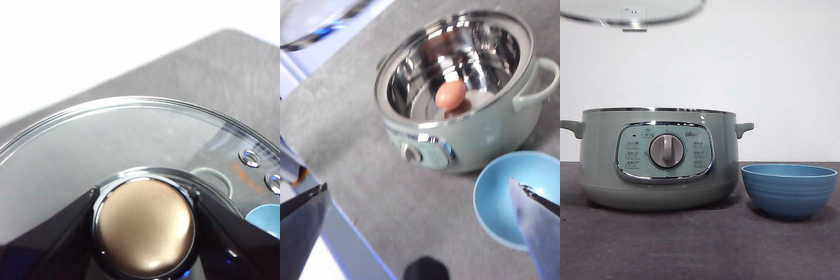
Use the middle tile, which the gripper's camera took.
The brown egg @ [451, 95] lies ahead of the gripper tips, along the gripper axis, by 30.0cm.
The brown egg @ [451, 95] lies to the gripper's right.
